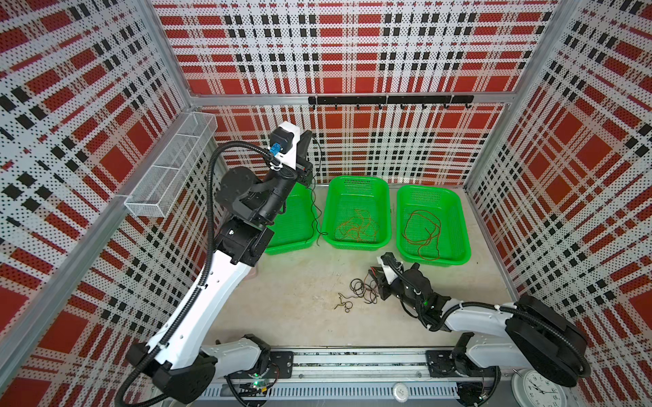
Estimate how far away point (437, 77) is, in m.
0.873
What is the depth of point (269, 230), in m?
0.452
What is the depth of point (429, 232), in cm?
105.4
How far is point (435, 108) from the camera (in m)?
0.968
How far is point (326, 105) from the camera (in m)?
0.956
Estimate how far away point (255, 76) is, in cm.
86.3
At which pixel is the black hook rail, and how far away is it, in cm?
(336, 101), 89.7 cm
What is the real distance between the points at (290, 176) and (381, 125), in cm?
67.8
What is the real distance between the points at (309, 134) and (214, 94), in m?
0.624
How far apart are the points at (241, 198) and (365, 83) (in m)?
0.709
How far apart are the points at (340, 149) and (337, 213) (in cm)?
29.3
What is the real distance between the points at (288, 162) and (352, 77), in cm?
56.8
